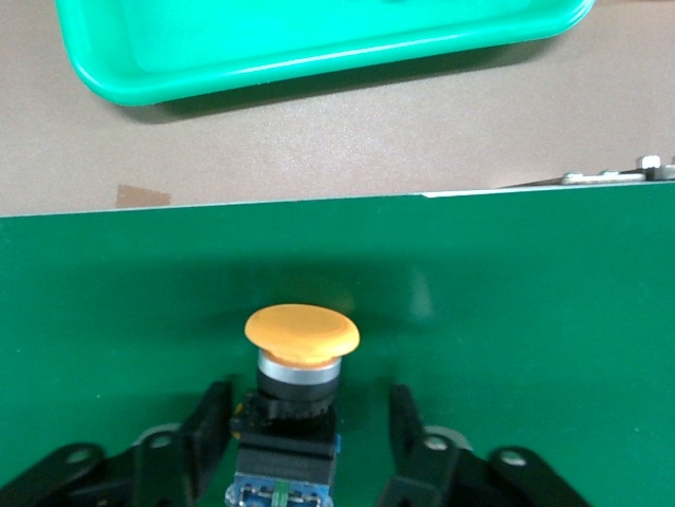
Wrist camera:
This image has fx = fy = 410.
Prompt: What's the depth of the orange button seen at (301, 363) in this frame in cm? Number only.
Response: 12.5

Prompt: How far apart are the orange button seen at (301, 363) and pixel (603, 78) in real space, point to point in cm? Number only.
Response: 22.0

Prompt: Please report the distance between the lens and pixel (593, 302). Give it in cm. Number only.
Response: 15.9

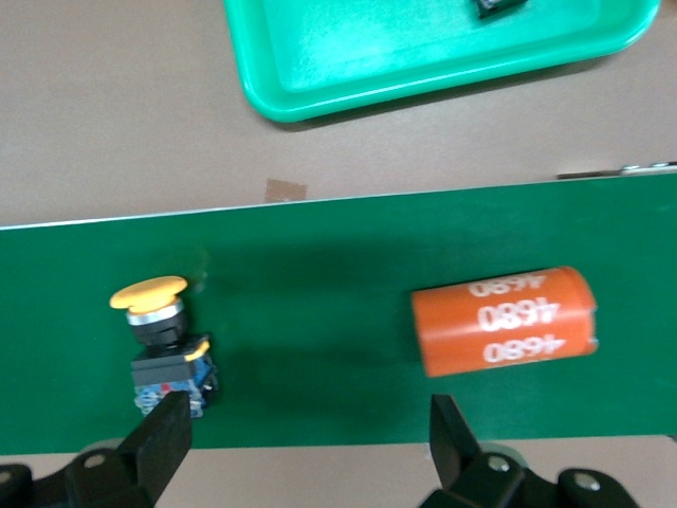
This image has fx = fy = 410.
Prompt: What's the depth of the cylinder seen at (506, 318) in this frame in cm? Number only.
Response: 20.2

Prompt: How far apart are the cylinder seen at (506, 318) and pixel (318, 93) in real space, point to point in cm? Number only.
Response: 18.2

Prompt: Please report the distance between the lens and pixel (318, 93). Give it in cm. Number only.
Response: 27.0

